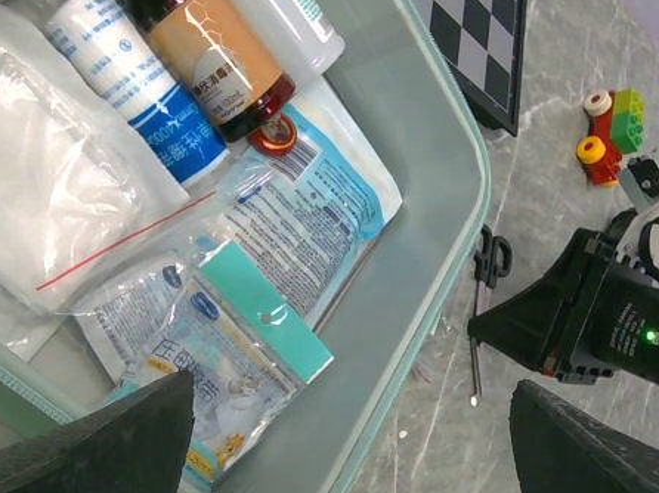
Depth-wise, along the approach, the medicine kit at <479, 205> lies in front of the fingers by 18.2cm.
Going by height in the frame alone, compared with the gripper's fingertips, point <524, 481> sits lower.
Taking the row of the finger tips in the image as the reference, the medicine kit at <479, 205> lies above it.
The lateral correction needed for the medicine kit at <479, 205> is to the right.
